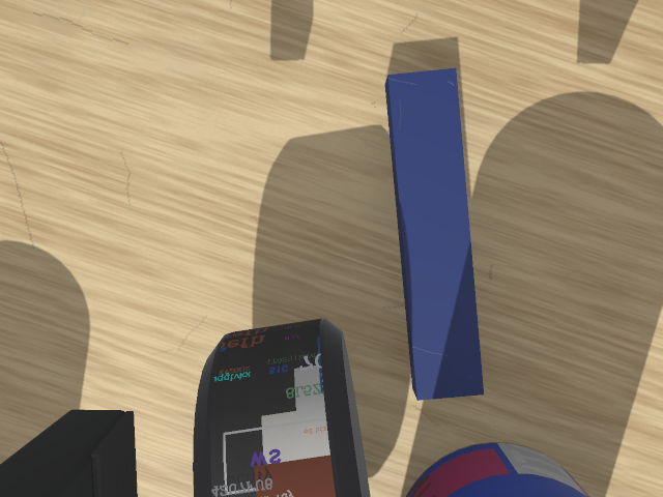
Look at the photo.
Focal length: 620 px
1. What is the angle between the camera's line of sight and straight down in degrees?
3°.
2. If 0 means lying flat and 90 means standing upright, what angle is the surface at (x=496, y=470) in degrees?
90°.
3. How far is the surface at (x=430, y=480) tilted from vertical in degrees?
0°.
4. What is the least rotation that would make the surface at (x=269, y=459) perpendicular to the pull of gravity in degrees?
27°.
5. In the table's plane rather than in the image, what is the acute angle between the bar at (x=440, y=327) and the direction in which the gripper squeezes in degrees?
84°.
